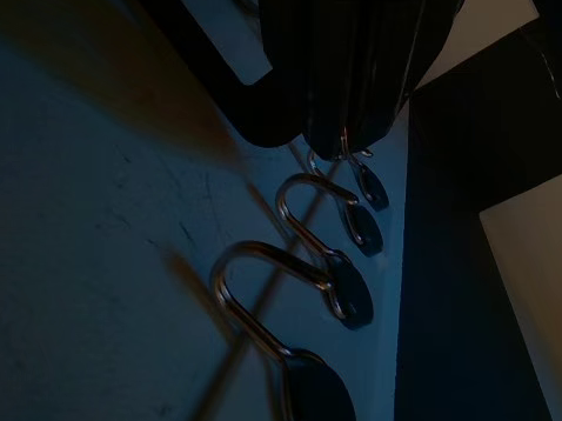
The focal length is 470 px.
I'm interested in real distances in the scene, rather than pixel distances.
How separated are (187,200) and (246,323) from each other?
2.6 cm

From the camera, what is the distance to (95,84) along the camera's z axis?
0.274 feet

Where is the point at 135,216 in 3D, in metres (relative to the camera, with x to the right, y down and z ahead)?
(-0.023, 0.001, 0.075)

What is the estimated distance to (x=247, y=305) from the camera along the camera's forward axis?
8.5 cm

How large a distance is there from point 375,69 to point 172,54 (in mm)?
59

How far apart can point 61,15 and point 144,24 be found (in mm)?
26

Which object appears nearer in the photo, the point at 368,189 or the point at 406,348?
the point at 406,348

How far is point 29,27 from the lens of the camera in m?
0.08

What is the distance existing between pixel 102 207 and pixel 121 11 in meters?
0.06

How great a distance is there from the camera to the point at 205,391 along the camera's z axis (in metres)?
0.07

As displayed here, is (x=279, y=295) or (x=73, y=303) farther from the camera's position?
(x=279, y=295)

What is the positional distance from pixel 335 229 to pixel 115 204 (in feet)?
0.25

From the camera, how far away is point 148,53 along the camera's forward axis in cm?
10.4

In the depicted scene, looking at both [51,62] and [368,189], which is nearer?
[51,62]

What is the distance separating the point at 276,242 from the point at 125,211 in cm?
4.1

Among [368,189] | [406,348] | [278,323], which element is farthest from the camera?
[368,189]

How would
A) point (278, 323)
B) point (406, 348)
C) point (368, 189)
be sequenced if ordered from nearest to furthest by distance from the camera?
point (278, 323) < point (406, 348) < point (368, 189)

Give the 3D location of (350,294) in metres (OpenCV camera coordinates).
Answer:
(0.017, 0.020, 0.113)

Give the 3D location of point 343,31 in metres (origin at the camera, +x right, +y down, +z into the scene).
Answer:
(0.009, -0.026, 0.067)

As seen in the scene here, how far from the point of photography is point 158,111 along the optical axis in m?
0.10

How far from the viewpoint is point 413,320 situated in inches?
6.60

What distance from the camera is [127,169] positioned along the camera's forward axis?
0.08m

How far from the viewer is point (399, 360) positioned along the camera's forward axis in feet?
0.44
